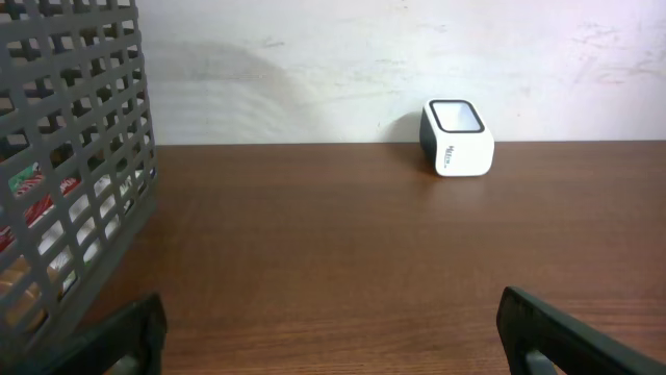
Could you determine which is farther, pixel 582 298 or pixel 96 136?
pixel 582 298

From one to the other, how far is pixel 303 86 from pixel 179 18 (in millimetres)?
215

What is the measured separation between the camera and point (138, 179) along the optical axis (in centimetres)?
35.4

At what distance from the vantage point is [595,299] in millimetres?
320

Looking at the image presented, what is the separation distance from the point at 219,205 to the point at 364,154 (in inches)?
10.47

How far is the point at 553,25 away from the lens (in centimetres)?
55.7

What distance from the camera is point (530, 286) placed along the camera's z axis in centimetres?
33.4

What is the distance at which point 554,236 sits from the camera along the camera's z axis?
40.4 centimetres

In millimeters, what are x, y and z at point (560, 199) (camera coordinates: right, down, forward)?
(322, 16, 477)

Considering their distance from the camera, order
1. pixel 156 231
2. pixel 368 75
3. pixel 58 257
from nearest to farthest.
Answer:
pixel 58 257 < pixel 156 231 < pixel 368 75

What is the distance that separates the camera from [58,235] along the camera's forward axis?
0.731 feet

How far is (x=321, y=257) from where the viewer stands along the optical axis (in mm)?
365

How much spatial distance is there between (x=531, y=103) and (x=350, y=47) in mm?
357

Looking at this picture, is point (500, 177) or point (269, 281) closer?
point (269, 281)

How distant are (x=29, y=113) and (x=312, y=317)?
0.244m

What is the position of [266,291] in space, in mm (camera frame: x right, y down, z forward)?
(-64, 98, 322)

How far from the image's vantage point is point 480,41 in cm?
56.2
